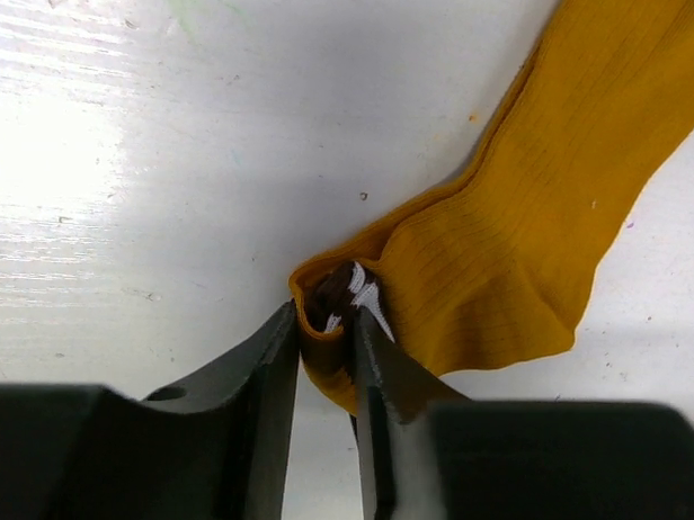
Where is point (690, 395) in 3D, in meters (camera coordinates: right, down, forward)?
(0.215, 0.085, 0.275)

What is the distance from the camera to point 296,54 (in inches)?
4.65

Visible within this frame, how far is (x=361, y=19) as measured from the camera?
0.388 ft

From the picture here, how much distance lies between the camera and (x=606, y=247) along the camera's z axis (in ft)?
0.601

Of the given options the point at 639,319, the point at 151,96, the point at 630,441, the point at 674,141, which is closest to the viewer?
the point at 630,441

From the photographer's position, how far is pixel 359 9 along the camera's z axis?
4.60 inches

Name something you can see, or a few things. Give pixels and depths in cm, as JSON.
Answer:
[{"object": "striped cuff", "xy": [348, 290], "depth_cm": 14.7}]

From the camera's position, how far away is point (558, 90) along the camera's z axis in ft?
0.468

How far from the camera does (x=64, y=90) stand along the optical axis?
107 millimetres

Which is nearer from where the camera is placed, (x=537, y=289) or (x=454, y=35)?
(x=454, y=35)

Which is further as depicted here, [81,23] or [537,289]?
[537,289]

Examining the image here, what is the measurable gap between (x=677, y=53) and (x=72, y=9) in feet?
0.588

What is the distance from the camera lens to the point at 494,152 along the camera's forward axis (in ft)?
0.483

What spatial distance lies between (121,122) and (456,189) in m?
0.104

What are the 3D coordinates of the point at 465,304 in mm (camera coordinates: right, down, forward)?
(45, 17, 168)

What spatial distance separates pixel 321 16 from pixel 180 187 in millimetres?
61

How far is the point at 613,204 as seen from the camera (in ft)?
0.562
